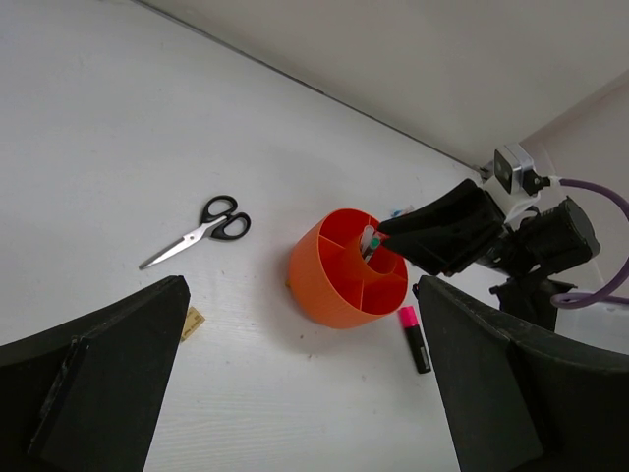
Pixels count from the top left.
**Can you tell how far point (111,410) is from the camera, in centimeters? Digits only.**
9.5

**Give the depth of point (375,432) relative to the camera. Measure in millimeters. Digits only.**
501

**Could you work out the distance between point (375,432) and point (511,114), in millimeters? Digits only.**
750

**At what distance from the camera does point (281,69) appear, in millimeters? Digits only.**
728

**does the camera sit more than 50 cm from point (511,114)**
yes

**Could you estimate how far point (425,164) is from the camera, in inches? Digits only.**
34.4

